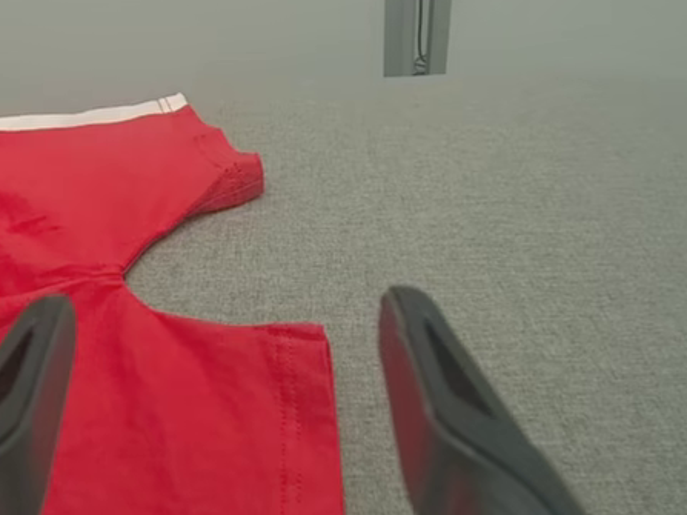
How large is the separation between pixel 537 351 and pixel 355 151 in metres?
0.175

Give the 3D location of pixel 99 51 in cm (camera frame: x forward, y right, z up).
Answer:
(80.0, -26.9, 22.7)

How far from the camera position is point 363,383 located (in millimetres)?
267

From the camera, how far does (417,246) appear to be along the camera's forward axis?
1.101ft

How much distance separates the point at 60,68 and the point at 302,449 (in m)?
0.700

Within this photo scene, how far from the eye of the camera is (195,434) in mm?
241

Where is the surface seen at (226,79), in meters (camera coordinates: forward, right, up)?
(0.829, -0.131, 0.198)

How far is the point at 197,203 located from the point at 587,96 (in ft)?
0.921

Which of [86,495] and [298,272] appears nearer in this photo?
[86,495]

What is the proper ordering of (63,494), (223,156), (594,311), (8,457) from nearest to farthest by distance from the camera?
(8,457)
(63,494)
(594,311)
(223,156)

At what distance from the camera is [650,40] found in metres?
0.862

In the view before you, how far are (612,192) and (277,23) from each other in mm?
517

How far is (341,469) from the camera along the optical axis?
234 millimetres

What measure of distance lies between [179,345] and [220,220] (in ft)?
0.309

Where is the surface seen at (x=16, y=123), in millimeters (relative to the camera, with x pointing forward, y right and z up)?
(418, -191, 78)

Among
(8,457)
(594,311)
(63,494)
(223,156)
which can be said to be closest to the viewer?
(8,457)

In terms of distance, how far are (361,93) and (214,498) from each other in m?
0.344

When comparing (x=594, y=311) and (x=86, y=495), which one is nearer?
(x=86, y=495)

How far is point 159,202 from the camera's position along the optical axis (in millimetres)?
348

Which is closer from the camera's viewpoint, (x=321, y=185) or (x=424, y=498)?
(x=424, y=498)

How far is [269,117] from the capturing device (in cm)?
46.4

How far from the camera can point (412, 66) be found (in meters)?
0.851

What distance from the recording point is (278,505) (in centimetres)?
22.4
